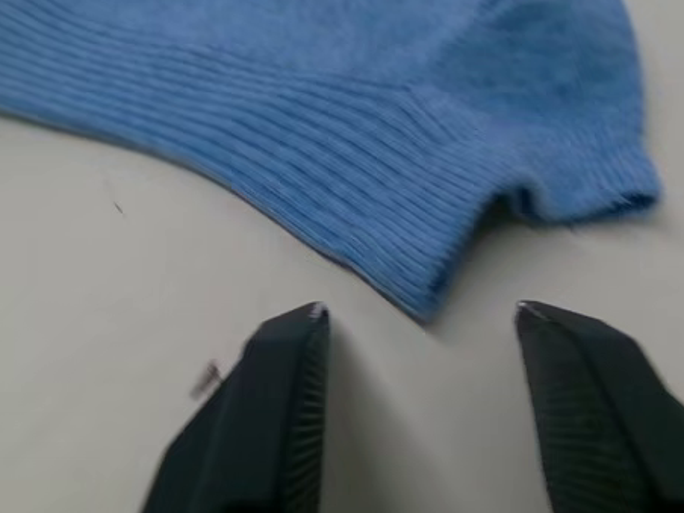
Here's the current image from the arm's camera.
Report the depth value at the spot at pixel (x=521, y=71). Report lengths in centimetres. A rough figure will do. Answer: Approximately 13 cm.
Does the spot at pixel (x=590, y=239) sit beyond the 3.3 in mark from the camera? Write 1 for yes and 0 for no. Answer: 1
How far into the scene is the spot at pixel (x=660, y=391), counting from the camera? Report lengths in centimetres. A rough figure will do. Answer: Approximately 7 cm.
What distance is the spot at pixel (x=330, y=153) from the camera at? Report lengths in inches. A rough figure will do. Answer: Approximately 5 in.
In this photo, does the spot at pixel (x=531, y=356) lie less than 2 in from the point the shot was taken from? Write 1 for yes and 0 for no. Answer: 0
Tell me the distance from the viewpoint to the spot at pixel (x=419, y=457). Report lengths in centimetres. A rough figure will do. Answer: Approximately 10 cm.
